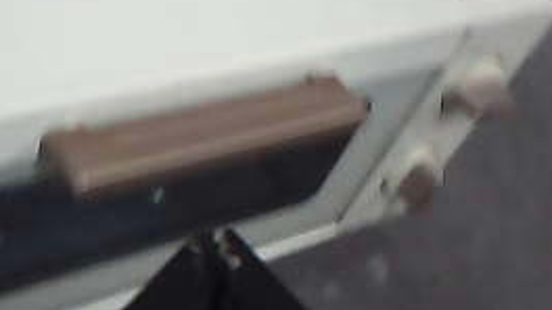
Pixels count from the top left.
Q: Width across the beige bar handle, please. Report lengths in inches. Return JSON.
A: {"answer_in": 1.1}
